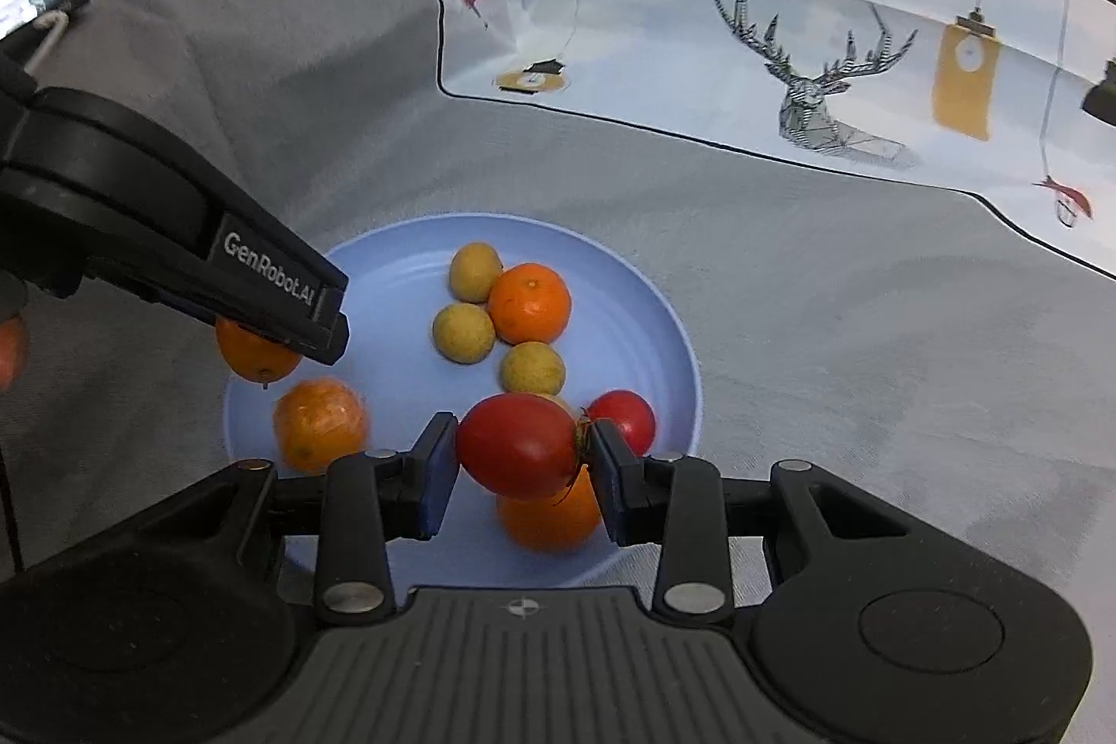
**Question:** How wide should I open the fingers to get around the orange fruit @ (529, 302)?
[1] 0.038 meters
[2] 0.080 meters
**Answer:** 1

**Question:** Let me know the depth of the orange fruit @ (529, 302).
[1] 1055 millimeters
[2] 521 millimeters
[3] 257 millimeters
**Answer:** 3

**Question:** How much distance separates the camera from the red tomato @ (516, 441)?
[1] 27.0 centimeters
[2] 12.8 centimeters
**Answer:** 2

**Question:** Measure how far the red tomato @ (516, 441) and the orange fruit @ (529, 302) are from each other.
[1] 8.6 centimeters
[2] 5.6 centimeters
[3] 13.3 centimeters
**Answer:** 3

